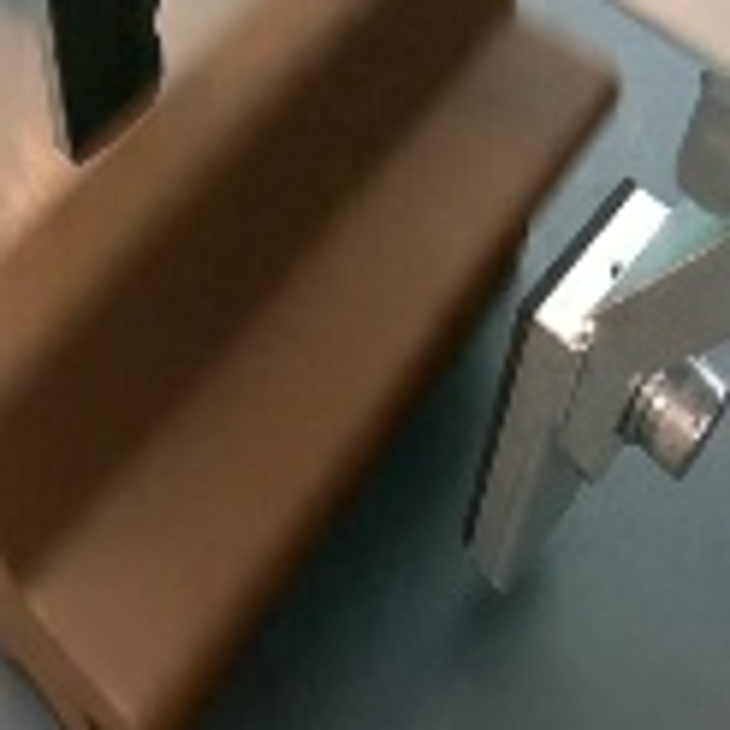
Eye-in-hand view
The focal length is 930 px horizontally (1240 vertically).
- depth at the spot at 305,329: 0.116 m
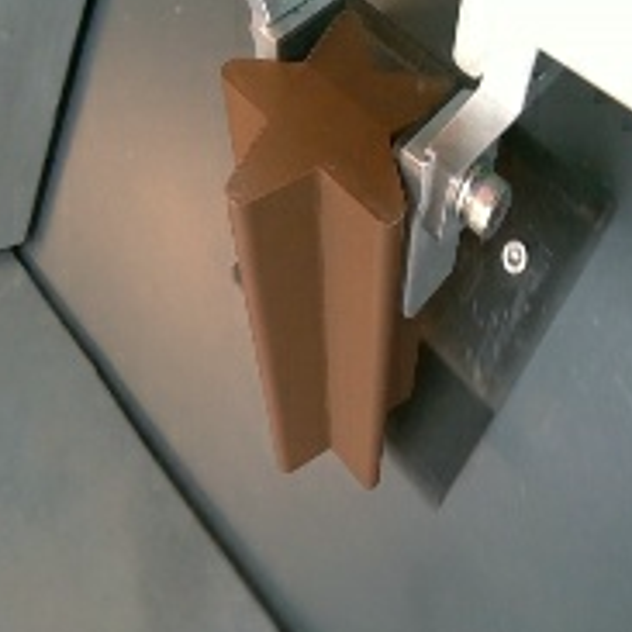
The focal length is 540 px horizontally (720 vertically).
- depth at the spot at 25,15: 0.320 m
